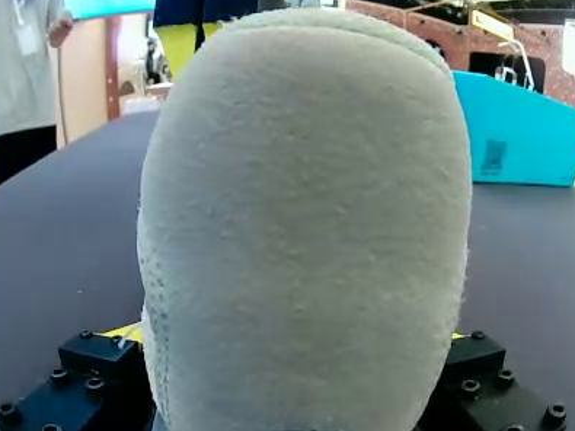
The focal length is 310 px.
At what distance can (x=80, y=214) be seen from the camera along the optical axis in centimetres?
23.5

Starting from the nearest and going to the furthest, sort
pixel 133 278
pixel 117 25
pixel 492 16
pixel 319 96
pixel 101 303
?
pixel 319 96 → pixel 101 303 → pixel 133 278 → pixel 117 25 → pixel 492 16

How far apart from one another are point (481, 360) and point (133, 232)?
0.228 metres

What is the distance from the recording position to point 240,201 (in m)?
0.048

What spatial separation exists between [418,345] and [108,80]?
496.4 centimetres

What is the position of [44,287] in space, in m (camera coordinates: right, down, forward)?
(-0.154, 0.047, 0.146)

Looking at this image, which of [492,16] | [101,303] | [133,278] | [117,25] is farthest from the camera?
[492,16]

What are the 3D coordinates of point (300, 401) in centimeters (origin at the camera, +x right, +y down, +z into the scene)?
(0.2, 3.2, 4.6)

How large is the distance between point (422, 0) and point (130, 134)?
6603 millimetres

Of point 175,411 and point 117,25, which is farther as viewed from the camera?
point 117,25

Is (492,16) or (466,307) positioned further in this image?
(492,16)

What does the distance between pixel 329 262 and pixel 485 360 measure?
5.9 cm

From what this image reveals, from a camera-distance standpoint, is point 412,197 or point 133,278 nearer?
point 412,197

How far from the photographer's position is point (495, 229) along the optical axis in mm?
240

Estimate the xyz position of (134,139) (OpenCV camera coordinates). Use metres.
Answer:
(-0.271, -0.135, 0.485)

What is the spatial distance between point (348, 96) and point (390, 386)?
5.2cm

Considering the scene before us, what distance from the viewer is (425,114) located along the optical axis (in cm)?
4.9

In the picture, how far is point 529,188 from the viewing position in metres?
0.348

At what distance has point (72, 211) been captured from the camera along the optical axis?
238 millimetres

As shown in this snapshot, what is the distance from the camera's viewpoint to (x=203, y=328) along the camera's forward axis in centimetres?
4.8

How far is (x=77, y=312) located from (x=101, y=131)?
56.1 cm

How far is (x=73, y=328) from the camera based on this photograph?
0.124m

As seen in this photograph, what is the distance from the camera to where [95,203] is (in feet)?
0.842
